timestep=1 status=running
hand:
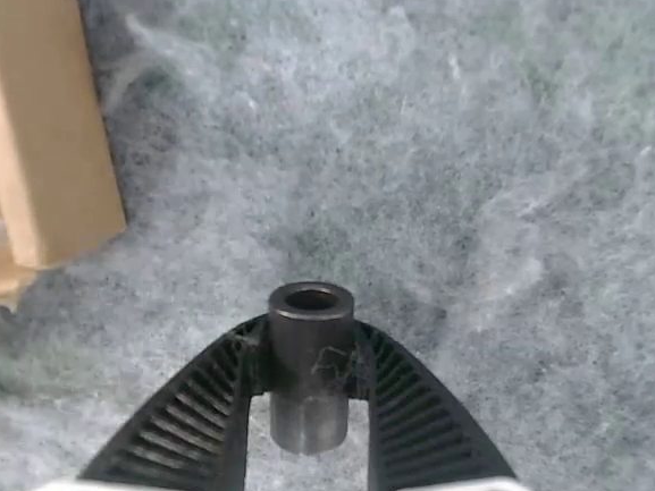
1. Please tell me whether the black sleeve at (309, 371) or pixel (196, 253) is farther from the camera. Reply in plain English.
Probably pixel (196, 253).
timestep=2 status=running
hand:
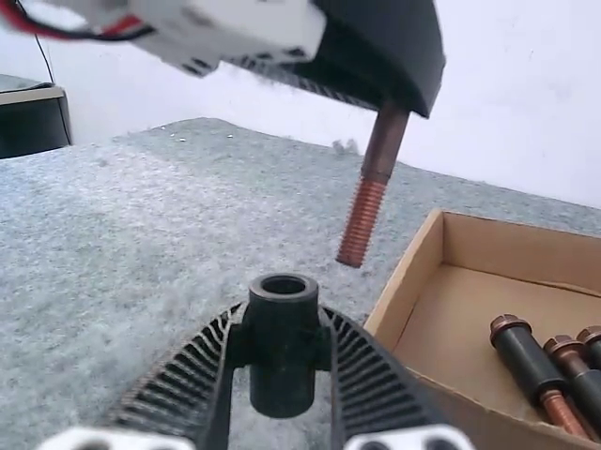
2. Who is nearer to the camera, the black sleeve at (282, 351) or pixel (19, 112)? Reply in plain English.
The black sleeve at (282, 351) is closest.
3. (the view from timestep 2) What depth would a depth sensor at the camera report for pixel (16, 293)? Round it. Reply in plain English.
Looks like 27 cm.
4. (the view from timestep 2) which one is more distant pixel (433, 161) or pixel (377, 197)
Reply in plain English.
That's pixel (433, 161).
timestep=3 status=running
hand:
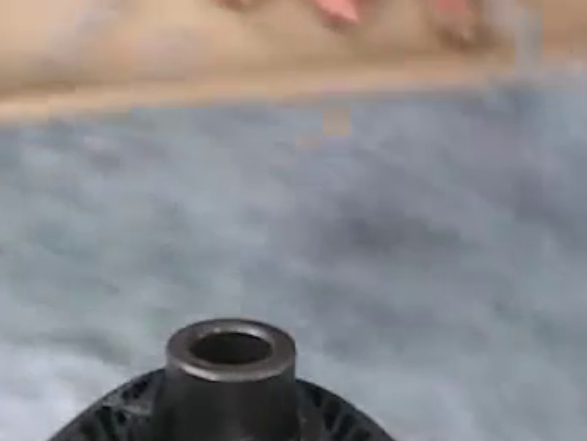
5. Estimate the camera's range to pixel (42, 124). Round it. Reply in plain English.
The depth is 17 cm.
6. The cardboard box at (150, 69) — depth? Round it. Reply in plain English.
About 17 cm.
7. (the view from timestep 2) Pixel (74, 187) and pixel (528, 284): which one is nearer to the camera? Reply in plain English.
Pixel (528, 284) is nearer the lens.
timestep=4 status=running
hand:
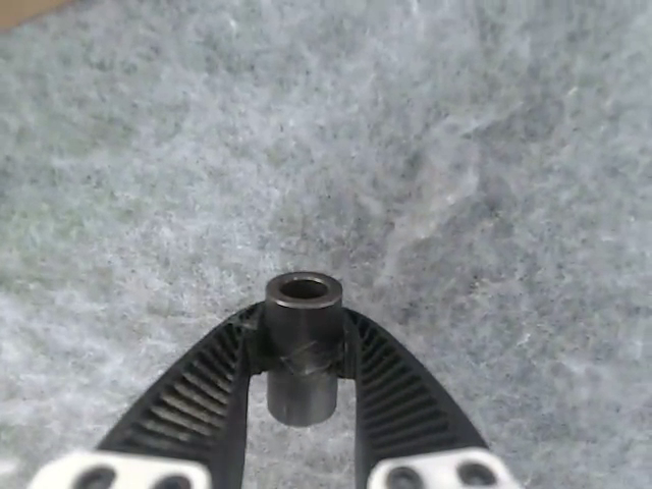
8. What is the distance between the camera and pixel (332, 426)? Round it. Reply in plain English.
Close to 14 cm.
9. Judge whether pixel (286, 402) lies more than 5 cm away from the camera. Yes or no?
Yes.
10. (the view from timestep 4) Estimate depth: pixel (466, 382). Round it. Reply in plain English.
About 14 cm from the camera.
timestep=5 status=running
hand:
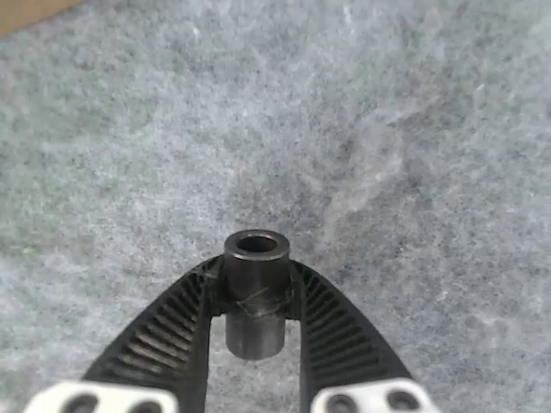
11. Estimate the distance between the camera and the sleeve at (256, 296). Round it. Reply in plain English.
Estimated at 11 cm.
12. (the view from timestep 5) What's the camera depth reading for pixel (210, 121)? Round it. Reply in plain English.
That's 13 cm.
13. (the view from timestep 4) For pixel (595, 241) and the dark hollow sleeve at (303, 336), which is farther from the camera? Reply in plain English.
That's pixel (595, 241).
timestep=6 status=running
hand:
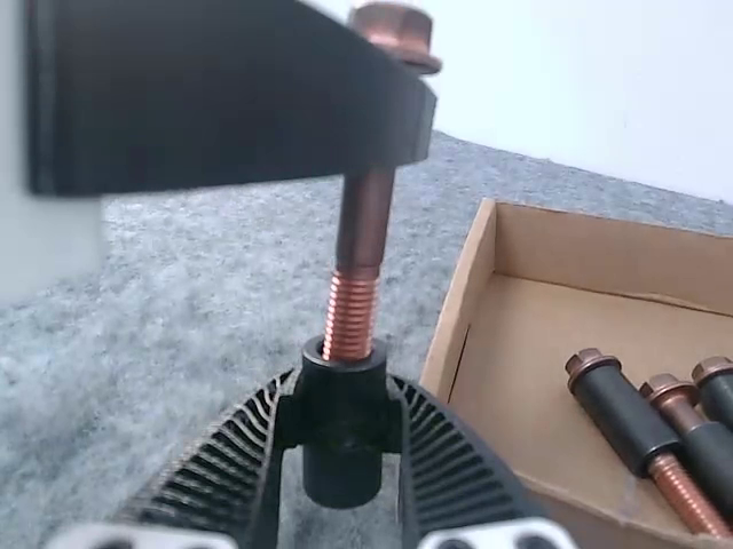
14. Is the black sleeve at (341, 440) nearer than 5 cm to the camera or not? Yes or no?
No.
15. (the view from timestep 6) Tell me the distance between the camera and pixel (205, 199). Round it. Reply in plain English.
About 34 cm.
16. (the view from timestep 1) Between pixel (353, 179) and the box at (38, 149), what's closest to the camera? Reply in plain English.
The box at (38, 149) sits closer.
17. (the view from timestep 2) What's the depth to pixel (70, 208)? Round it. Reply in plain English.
Close to 39 cm.
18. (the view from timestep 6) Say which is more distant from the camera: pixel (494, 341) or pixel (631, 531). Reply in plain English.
Pixel (494, 341), by depth.
